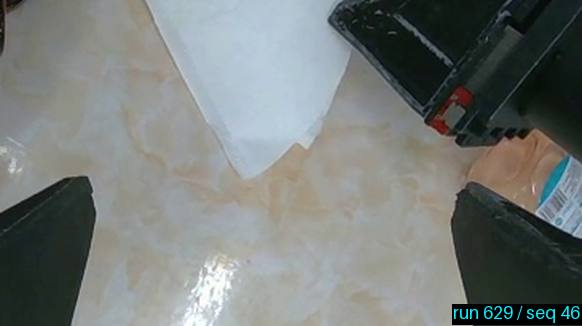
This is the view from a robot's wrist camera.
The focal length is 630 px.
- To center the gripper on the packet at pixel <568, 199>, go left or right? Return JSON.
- {"result": "right"}
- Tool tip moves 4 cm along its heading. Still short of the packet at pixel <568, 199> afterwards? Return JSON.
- {"result": true}
